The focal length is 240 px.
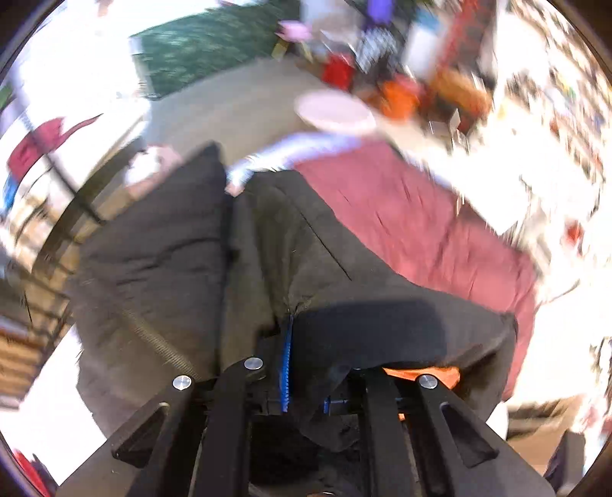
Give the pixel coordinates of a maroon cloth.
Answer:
(421, 222)

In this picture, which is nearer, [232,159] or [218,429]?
[218,429]

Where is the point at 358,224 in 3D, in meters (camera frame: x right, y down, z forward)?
(0.078, -0.046, 0.336)

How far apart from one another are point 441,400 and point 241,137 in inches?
56.94

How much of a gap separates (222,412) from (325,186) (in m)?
0.338

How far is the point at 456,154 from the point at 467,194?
2.038 feet

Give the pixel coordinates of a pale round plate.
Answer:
[335, 111]

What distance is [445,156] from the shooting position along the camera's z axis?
1.937m

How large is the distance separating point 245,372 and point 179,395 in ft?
0.085

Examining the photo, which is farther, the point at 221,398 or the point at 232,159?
the point at 232,159

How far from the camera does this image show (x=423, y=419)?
0.052 m

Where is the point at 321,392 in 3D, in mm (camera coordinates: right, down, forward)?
(6, 51, 78)

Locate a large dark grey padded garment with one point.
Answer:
[275, 245]

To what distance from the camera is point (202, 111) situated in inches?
52.95

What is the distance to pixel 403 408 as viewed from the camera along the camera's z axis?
6.5cm

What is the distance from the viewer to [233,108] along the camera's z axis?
1.373 m

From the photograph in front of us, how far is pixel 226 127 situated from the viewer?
1.262 m

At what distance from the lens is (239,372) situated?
76 mm

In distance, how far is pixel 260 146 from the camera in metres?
1.201
